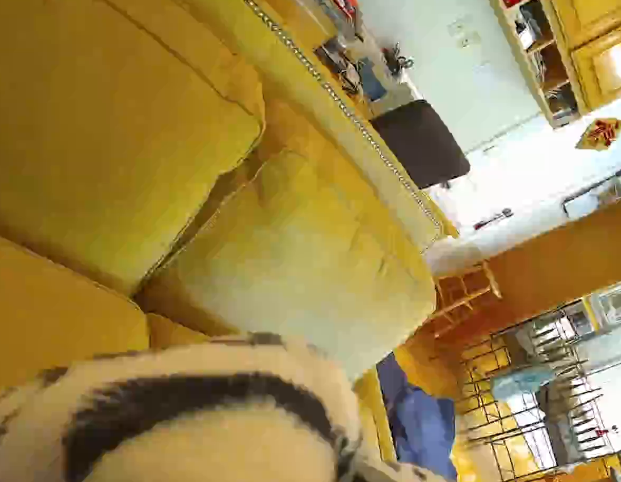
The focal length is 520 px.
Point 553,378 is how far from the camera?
The camera is 323.4 centimetres from point 553,378.
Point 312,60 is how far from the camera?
The camera is 90.9 centimetres from point 312,60.
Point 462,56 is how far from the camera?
The camera is 261.5 centimetres from point 462,56.
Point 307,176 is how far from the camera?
The camera is 79.6 centimetres from point 307,176.
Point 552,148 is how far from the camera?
The camera is 322.8 centimetres from point 552,148.
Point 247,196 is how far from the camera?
The camera is 77.7 centimetres from point 247,196.
